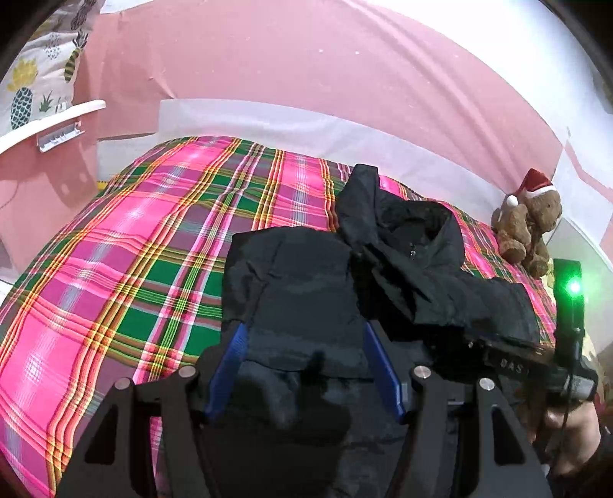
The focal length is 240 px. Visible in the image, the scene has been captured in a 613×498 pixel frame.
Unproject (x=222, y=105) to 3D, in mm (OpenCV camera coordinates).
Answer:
(-256, -501, 590)

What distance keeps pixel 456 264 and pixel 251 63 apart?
756mm

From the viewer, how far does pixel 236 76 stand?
532 millimetres

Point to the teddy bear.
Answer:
(528, 226)

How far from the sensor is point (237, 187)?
0.44 metres

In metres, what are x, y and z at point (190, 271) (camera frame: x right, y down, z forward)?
(-0.136, 0.010, 0.262)

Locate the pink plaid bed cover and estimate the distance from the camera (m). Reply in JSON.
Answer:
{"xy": [133, 268], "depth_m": 0.231}

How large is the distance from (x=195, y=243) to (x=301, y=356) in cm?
21.5

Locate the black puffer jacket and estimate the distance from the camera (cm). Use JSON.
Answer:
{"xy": [383, 276], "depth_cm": 21.4}

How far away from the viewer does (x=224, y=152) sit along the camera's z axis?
55.1cm

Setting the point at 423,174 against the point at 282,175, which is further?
the point at 423,174

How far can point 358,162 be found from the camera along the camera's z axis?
717mm

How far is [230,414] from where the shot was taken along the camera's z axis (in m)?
0.13

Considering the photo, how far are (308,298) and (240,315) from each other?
65 millimetres

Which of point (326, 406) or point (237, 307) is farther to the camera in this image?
point (237, 307)

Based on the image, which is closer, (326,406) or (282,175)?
(326,406)

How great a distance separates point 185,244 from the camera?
0.29 m

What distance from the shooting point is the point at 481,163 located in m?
0.66

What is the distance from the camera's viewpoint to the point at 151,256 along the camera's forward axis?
0.837ft
